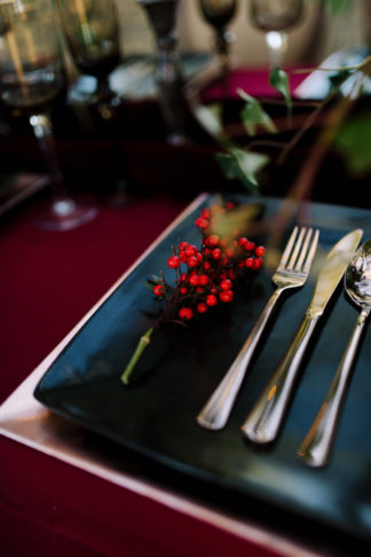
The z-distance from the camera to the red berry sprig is 560 millimeters.
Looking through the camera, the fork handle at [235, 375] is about 501 millimeters away.
